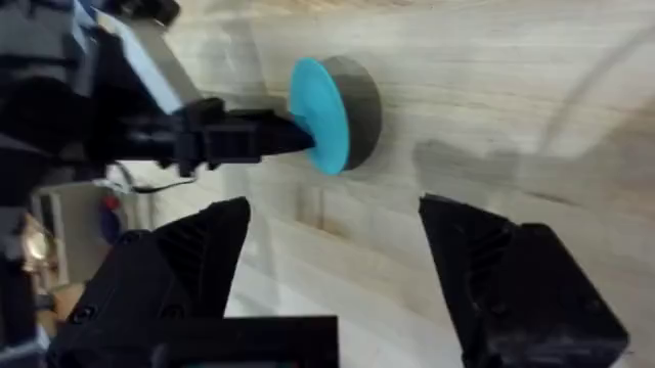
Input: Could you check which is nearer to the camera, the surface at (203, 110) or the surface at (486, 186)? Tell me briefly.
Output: The surface at (486, 186), it seems.
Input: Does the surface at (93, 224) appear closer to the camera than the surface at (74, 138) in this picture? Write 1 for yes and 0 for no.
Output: 0
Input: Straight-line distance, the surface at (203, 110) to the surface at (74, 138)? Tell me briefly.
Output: They're about 11.8cm apart.
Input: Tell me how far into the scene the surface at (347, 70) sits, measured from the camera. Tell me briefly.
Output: The depth is 36.9cm.
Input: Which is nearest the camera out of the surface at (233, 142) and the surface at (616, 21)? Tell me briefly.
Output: Should be the surface at (616, 21).
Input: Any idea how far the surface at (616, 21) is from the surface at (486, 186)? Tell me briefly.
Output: Roughly 13.5cm in a straight line.
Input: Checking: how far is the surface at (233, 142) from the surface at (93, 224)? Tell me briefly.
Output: Roughly 50.8cm in a straight line.
